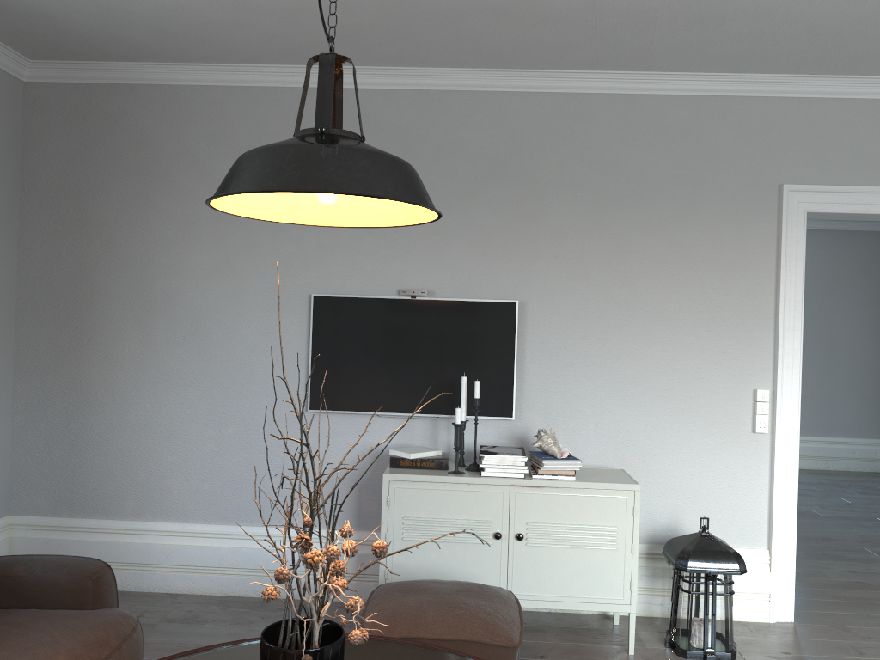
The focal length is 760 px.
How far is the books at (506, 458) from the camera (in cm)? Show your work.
Edge pixels: (479, 458), (526, 458)
True size ≈ 22.2 cm
Apparent size = 526 − 479 = 47 px
Depth = focal length × true size ÷ apparent size = 760 × 22.2 ÷ 47 = 359.0 cm
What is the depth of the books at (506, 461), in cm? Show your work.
Edge pixels: (479, 460), (527, 460)
True size ≈ 22.5 cm
Apparent size = 527 − 479 = 48 px
Depth = focal length × true size ÷ apparent size = 760 × 22.5 ÷ 48 = 356.2 cm
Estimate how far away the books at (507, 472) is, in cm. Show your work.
Edge pixels: (480, 472), (527, 472)
True size ≈ 22.3 cm
Apparent size = 527 − 480 = 47 px
Depth = focal length × true size ÷ apparent size = 760 × 22.3 ÷ 47 = 360.6 cm
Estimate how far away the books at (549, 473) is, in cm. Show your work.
Edge pixels: (529, 471), (575, 477)
True size ≈ 21.6 cm
Apparent size = √((575 − 529)² + (477 − 471)²) = 46 px
Depth = focal length × true size ÷ apparent size = 760 × 21.6 ÷ 46 = 356.9 cm
